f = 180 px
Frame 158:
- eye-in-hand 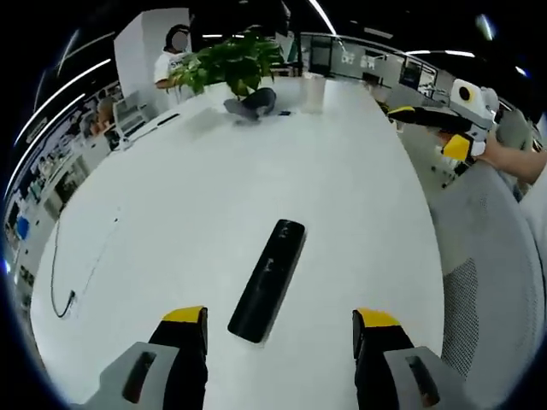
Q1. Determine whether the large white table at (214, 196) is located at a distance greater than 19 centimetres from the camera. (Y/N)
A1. Y

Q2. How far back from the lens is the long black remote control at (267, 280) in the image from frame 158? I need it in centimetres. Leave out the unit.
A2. 19.1

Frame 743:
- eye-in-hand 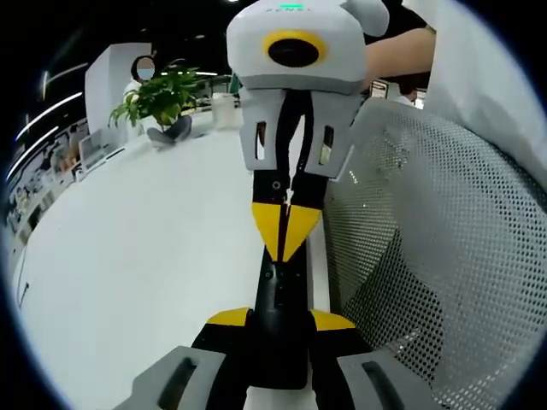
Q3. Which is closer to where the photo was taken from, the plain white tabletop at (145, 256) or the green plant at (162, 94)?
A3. plain white tabletop

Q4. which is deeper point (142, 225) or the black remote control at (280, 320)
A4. point (142, 225)

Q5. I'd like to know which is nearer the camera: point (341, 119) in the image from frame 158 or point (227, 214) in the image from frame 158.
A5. point (227, 214) in the image from frame 158

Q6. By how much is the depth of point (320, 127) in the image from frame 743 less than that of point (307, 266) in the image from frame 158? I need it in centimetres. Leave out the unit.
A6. 10.7

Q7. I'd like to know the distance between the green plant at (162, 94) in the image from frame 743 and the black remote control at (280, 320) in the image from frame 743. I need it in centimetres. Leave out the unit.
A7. 70.9

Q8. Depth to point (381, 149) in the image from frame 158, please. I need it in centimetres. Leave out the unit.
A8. 39.0

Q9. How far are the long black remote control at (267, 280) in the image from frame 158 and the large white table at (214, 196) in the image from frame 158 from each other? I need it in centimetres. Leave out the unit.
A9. 17.8

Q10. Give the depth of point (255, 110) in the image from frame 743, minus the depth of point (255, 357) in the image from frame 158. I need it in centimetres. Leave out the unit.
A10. -4.0

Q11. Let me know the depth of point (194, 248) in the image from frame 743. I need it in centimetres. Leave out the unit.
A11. 17.3

